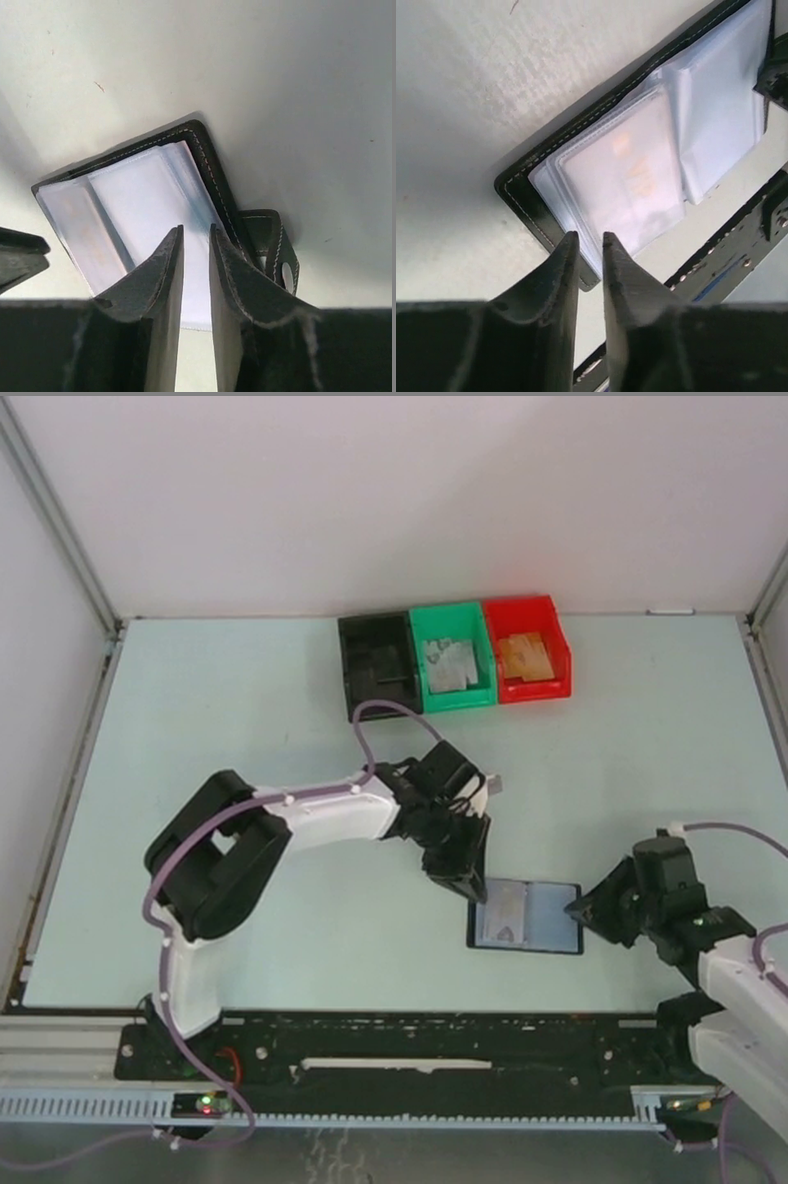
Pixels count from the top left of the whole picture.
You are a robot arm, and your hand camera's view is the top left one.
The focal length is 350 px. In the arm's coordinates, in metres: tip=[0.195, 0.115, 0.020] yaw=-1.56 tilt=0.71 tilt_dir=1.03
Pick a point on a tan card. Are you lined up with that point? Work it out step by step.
Tan card: pixel (87, 233)
Going straight down, the gripper lands at: (202, 231)
Offset right in the image ~ -0.081 m
Offset up in the image ~ -0.037 m
Image right, in the arm's axes = (cos(yaw), sin(yaw)) = (cos(-1.56), sin(-1.56)) = (0.011, -1.000)
Image up, in the arm's axes = (-sin(yaw), cos(yaw)) = (1.000, 0.011)
Move = offset right * image right + offset up * image up = -0.081 * (0.011, -1.000) + (-0.037) * (1.000, 0.011) = (-0.038, 0.081) m
Target = tip + move = (0.195, 0.115) + (-0.038, 0.081) = (0.157, 0.196) m
Distance to move = sqrt((-0.038)**2 + 0.081**2) = 0.089 m
Lined up (within 0.02 m)? 0.089 >= 0.02, so no
